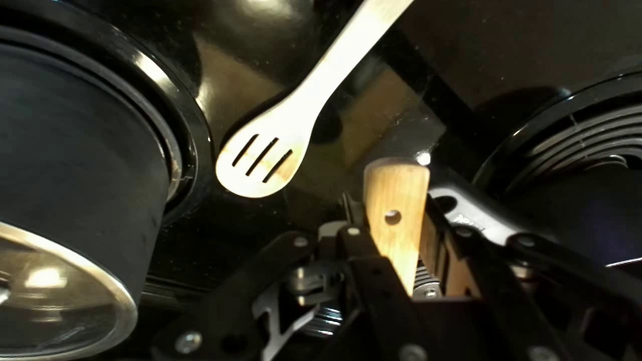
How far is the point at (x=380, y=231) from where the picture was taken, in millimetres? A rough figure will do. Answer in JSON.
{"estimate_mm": 156}
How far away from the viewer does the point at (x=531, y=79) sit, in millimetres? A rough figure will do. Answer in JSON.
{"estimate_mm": 269}
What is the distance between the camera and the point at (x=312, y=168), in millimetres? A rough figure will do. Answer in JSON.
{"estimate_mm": 317}
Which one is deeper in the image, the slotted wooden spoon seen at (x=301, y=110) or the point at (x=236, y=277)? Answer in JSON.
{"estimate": "slotted wooden spoon seen at (x=301, y=110)"}
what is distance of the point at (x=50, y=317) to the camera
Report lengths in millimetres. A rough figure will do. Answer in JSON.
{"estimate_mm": 223}
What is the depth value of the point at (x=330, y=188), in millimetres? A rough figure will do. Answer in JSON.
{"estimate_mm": 339}
